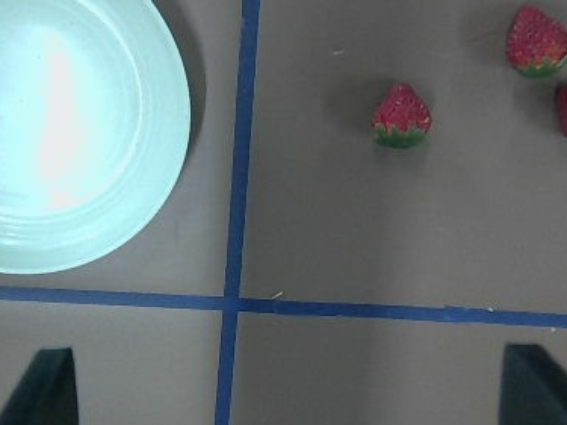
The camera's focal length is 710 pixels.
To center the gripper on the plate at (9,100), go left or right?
left
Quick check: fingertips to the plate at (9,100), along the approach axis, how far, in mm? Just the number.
257
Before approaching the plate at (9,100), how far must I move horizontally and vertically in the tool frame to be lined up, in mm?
left by 147 / up by 38
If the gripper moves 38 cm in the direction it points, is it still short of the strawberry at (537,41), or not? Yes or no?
No.
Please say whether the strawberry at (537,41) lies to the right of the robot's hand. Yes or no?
Yes.
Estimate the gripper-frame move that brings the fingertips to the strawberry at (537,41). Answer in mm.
right by 143 / up by 71 / forward by 238
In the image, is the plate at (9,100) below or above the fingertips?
Above.
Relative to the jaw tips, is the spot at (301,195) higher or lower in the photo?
Higher.
